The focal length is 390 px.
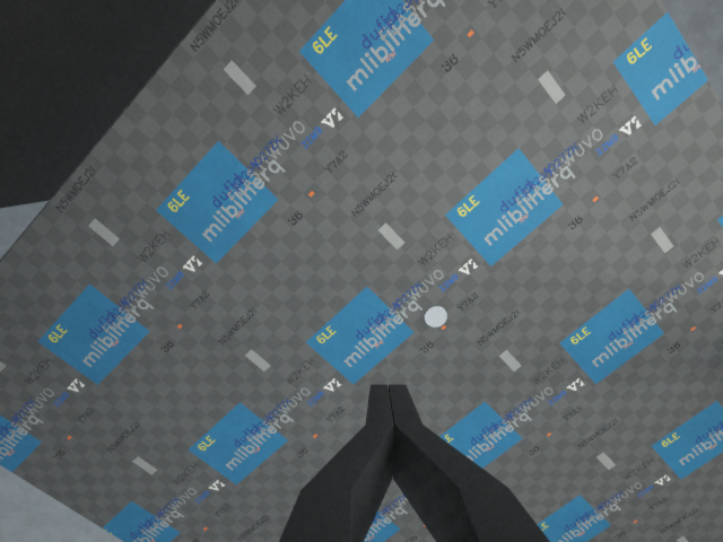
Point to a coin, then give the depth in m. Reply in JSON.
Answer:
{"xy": [435, 316], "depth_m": 0.369}

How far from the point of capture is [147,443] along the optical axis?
15.81 inches

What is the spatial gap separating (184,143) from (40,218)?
5.65 inches

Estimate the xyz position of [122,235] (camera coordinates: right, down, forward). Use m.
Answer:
(-0.209, -0.031, 0.338)

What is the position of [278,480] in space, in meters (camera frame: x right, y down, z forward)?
(-0.091, 0.229, 0.422)

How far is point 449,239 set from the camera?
0.349 m

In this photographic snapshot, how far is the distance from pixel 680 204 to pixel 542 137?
0.146 meters

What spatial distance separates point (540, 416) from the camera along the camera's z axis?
40.9cm

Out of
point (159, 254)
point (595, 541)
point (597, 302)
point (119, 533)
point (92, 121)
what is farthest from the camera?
point (92, 121)

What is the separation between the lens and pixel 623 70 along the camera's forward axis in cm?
31.3

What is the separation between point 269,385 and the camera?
1.269 ft

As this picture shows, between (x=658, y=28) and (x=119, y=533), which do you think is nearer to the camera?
(x=658, y=28)

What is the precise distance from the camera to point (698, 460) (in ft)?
1.426

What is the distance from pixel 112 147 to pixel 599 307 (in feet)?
1.507

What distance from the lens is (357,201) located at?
33.6 cm

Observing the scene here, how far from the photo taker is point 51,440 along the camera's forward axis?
39.7 centimetres

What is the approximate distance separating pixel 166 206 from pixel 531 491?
48.6cm

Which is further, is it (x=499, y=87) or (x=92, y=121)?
(x=92, y=121)
